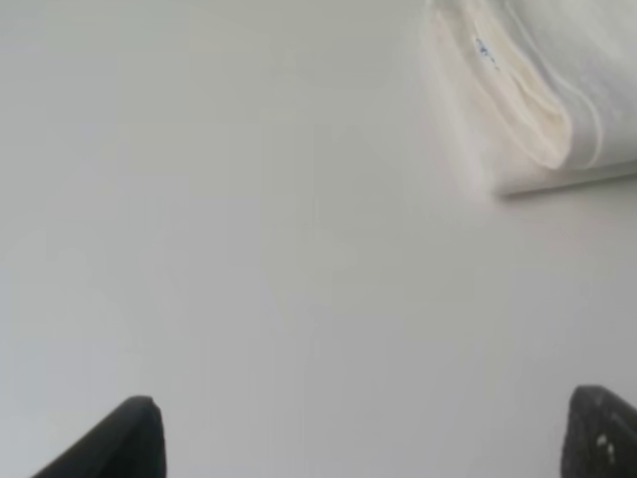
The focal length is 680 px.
<question>At what distance from the camera does point column 22, row 50 appear in cm? Answer in JSON.</question>
<answer>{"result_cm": 52.9}</answer>
<question>What is the direct line distance between point column 193, row 111 and point column 482, row 269 in cm? Answer in JSON.</question>
<answer>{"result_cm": 23.3}</answer>
<question>Is it more than 30 cm from the camera to point column 119, row 149? Answer in JSON.</question>
<answer>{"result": true}</answer>
<question>the depth at point column 482, row 269 in cm? Answer in JSON.</question>
<answer>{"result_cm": 42.5}</answer>
<question>How far apart are point column 119, row 149 and point column 190, row 255 in real space, point to point in cm? Answer in JSON.</question>
<answer>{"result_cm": 10.2}</answer>
<question>Camera distance of point column 247, row 189 in cm? Answer in JSON.</question>
<answer>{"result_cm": 46.1}</answer>
<question>Quick one: depth of point column 588, row 229 in cm? Answer in JSON.</question>
<answer>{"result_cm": 43.5}</answer>
